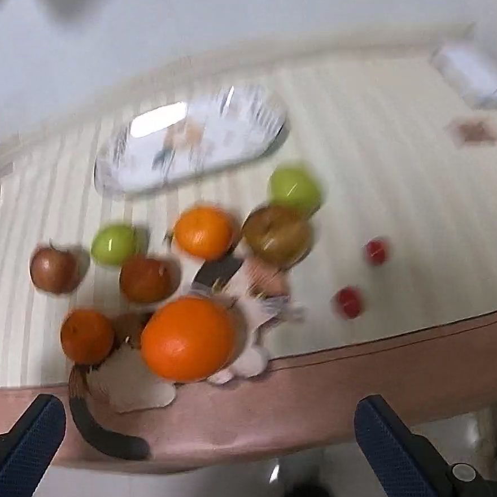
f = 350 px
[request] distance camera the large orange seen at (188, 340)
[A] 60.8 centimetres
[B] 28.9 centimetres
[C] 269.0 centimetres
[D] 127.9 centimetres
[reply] [B]
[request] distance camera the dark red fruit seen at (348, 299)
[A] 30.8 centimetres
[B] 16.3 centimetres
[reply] [A]
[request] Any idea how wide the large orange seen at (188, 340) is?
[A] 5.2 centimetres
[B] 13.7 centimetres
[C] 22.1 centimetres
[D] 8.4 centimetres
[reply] [D]
